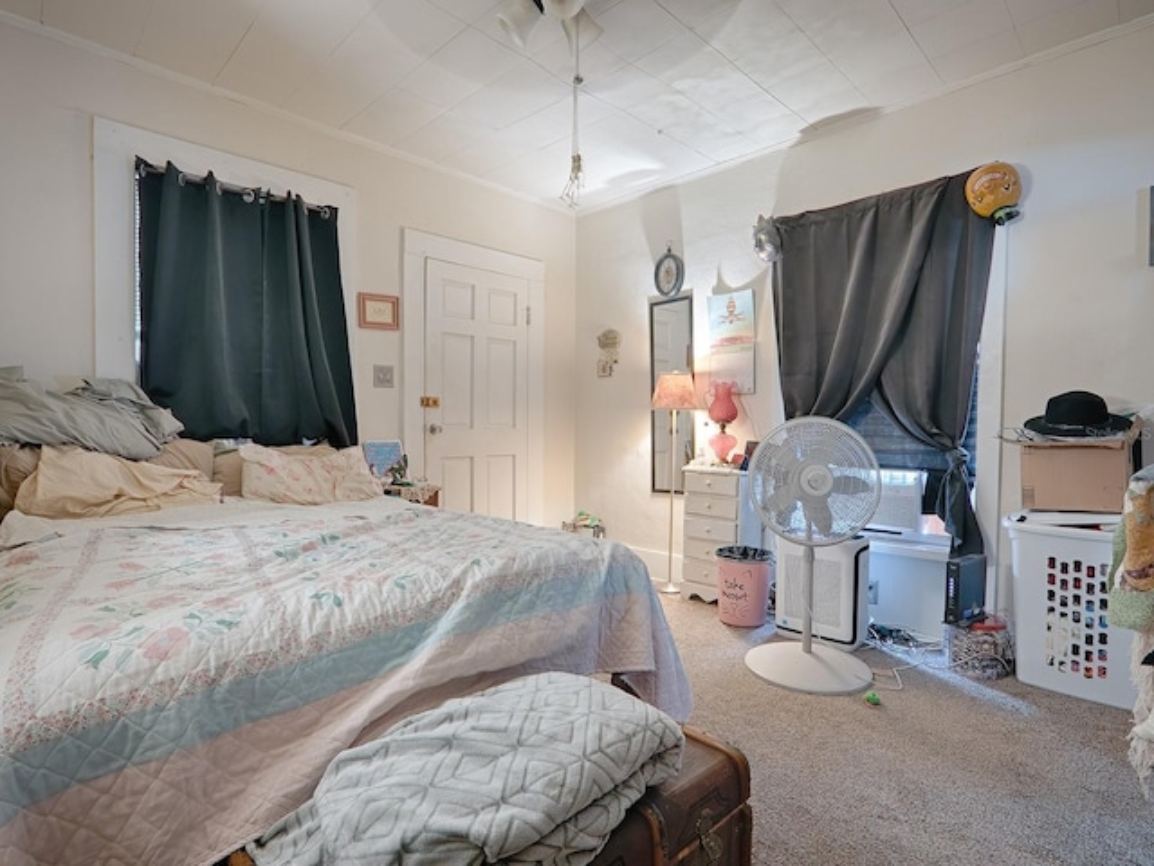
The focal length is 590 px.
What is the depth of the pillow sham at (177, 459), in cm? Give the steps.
Opposite edges: (149, 460), (212, 478)
Real size ≈ 29.1 cm
Size in the image = √((212 - 149)² + (478 - 460)²) = 66 px
Distance from the camera = focal length · real size / size in the image = 590 · 29.1 / 66 = 260.1 cm
